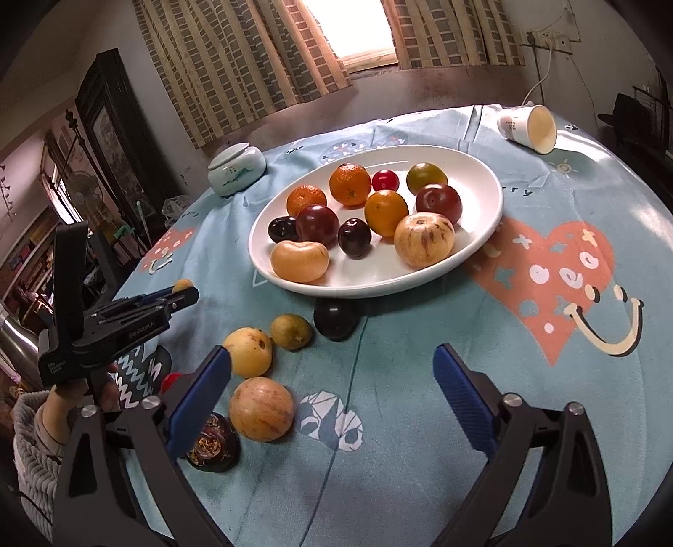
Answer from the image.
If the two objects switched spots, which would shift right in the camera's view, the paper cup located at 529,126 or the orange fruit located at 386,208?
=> The orange fruit.
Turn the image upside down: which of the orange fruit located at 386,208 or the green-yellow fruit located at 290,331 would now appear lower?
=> The orange fruit.
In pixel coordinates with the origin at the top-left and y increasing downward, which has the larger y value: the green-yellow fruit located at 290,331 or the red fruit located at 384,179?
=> The green-yellow fruit.
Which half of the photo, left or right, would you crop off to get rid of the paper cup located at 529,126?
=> Right.
